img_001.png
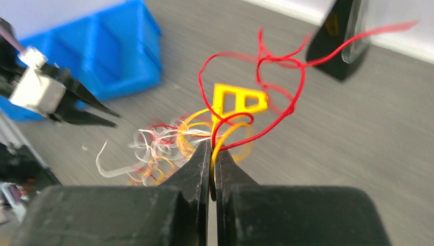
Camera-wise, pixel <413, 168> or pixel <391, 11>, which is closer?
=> pixel <413, 168>
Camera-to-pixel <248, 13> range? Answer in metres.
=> roughly 0.627m
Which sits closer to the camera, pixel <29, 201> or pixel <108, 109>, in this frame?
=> pixel <108, 109>
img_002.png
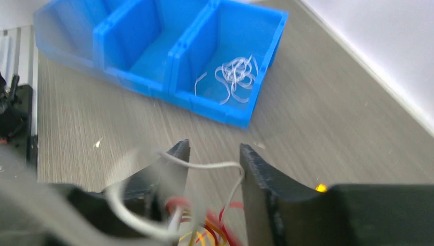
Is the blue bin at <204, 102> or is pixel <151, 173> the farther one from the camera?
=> the blue bin at <204, 102>
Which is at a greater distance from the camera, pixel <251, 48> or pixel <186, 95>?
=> pixel <251, 48>
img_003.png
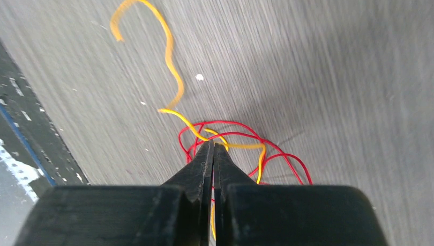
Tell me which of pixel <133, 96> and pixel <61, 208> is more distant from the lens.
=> pixel <133, 96>
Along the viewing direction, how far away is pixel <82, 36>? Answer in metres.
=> roughly 0.202m
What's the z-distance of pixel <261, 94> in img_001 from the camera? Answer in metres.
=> roughly 0.516m
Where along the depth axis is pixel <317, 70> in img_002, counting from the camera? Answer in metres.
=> roughly 0.534m
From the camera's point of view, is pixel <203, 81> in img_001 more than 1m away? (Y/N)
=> N
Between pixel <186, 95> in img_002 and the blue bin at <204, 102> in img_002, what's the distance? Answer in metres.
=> roughly 0.035m
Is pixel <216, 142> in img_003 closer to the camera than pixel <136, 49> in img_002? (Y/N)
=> Y
